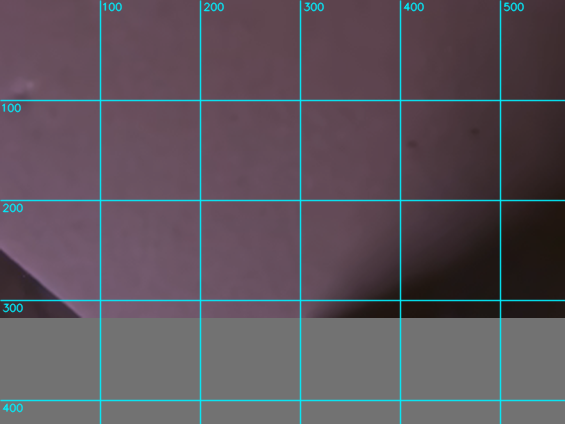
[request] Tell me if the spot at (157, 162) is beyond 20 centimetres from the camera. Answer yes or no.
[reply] No
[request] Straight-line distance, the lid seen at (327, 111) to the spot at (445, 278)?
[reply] ~3 centimetres
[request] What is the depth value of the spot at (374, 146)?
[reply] Estimated at 9 centimetres.
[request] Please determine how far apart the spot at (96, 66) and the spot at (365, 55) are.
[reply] The distance is about 5 centimetres.
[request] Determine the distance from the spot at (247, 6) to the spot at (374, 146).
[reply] Roughly 3 centimetres in a straight line.
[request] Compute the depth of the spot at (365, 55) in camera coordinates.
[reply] Roughly 9 centimetres from the viewpoint.
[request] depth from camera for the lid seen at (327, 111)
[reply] It's roughly 9 centimetres from the lens.
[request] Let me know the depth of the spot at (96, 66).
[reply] Looks like 11 centimetres.
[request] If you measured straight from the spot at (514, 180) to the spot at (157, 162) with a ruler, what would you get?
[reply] About 6 centimetres, straight-line.
